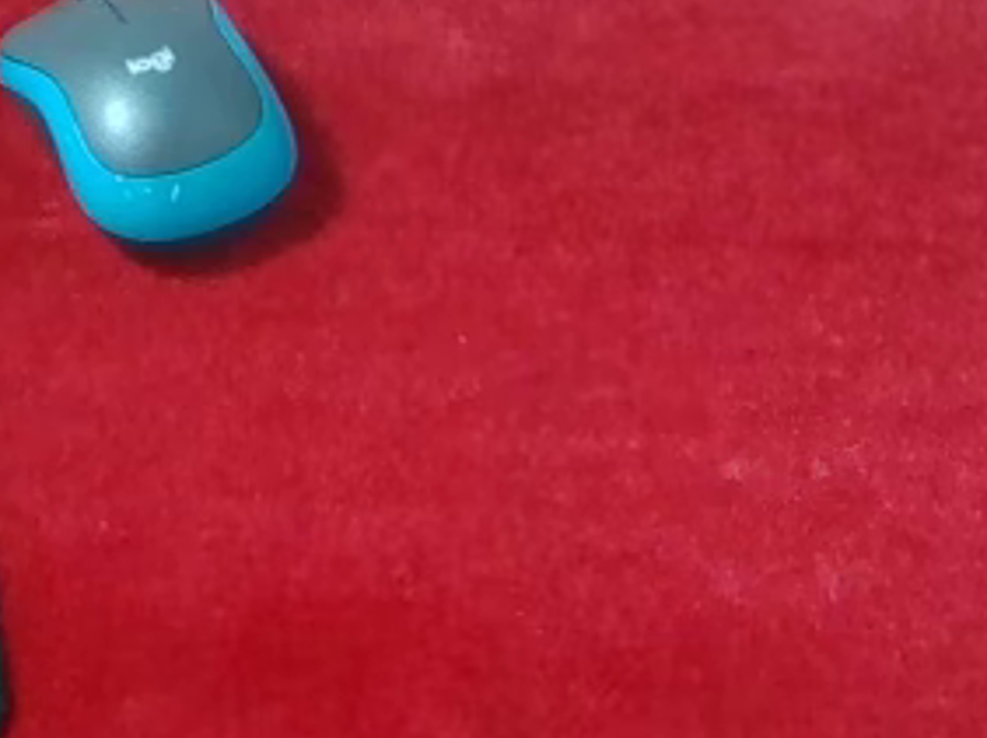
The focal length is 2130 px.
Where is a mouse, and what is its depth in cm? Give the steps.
Position in the image: (145, 106)
Edge pixels: (61, 170), (249, 48)
Span in the image = √((249 − 61)² + (170 − 48)²) = 224 px
Physical span ≈ 4.9 cm
Distance from the camera = focal length × physical span / span in the image = 2130 × 4.9 / 224 = 46.6 cm
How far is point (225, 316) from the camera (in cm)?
46.0
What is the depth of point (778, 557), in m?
0.41
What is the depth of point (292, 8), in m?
0.52
